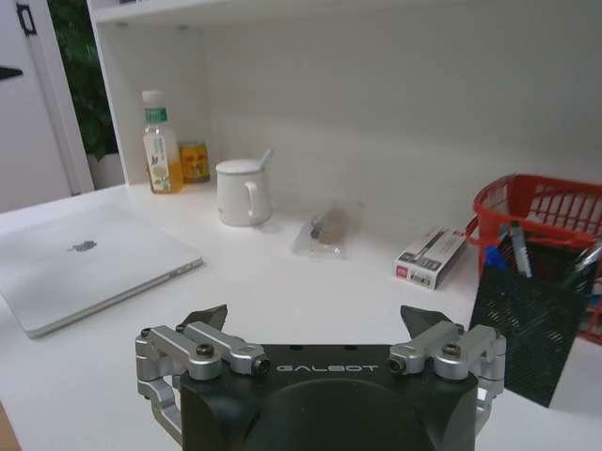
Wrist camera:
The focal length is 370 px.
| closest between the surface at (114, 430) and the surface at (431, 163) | the surface at (114, 430) |
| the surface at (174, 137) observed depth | 72.0 centimeters |
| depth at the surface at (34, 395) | 29.7 centimeters |
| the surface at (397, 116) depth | 55.0 centimeters |
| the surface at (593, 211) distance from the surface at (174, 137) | 67.3 centimeters |
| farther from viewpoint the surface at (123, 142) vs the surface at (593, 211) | the surface at (123, 142) |
